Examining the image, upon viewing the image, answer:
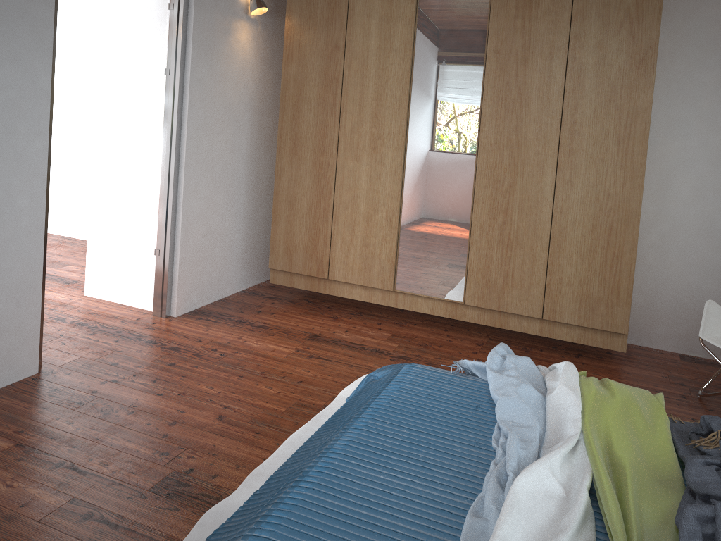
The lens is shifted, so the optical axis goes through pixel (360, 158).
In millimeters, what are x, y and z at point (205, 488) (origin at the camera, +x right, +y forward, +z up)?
(-509, 2024, -1085)

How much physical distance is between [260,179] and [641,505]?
3.29 metres

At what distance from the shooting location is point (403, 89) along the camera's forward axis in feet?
12.1

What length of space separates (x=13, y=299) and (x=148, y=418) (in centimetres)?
79

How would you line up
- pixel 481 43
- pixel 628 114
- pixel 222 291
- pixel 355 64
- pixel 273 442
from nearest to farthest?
pixel 273 442, pixel 628 114, pixel 481 43, pixel 355 64, pixel 222 291

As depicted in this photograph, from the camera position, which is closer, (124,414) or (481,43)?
(124,414)

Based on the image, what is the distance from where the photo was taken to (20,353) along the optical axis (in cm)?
268

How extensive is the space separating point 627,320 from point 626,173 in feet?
2.55

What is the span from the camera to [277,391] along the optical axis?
9.10ft

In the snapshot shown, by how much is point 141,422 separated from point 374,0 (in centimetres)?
258

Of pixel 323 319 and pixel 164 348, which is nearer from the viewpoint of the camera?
pixel 164 348

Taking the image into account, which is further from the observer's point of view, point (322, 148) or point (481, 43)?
point (322, 148)

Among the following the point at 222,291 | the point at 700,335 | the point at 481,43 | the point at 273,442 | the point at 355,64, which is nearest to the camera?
the point at 273,442

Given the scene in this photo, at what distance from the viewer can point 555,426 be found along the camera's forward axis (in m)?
1.93

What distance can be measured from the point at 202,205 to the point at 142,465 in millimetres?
1844

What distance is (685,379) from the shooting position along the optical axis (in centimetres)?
329

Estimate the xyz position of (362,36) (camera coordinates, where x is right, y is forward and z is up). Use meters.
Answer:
(0.02, 3.77, 0.75)

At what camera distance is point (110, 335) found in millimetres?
3284

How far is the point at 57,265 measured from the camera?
4.59 meters

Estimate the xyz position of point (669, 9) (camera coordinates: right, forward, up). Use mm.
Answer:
(1841, 3663, 891)

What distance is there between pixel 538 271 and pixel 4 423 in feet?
8.55

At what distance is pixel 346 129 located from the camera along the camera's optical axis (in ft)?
12.6

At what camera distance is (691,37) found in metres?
3.62
